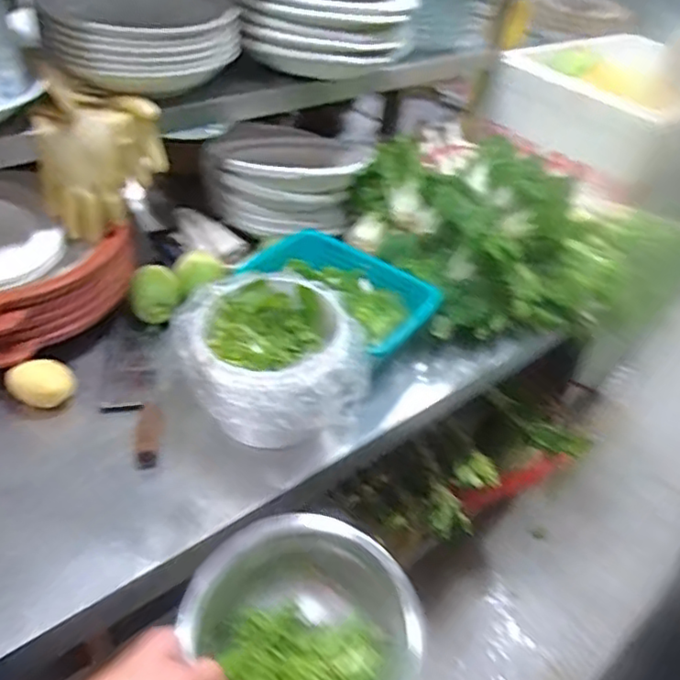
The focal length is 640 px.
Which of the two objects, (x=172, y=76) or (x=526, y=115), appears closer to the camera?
(x=172, y=76)

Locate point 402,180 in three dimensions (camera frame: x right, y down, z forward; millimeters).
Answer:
(119, -302, 1211)

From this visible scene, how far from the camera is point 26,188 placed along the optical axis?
3.329ft

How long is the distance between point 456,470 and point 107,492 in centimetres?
68.2

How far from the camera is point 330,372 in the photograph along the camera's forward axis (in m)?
0.79

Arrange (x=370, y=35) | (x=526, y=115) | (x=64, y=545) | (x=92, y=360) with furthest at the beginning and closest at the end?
(x=526, y=115) → (x=370, y=35) → (x=92, y=360) → (x=64, y=545)

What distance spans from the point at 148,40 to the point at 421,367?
2.188 feet

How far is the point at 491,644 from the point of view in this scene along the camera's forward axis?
156.7 cm

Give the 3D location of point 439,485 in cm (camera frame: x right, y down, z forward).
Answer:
(19.0, 27.8, 121.8)

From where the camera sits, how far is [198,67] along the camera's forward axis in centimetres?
103.2

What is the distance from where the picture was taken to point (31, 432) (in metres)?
0.88

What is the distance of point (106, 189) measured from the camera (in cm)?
96.0

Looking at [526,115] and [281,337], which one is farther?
[526,115]

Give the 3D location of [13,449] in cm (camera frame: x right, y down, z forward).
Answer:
(-43.9, 14.7, 85.7)

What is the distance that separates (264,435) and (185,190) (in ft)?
2.44

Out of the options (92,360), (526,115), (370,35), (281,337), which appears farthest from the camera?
(526,115)

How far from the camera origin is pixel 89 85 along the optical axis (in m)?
0.99

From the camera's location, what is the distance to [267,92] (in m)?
1.17

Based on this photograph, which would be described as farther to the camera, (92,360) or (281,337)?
(92,360)

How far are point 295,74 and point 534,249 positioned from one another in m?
0.54

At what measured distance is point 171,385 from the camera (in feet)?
3.14

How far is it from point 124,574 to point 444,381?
0.56 m

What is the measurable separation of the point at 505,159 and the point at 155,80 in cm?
70.6
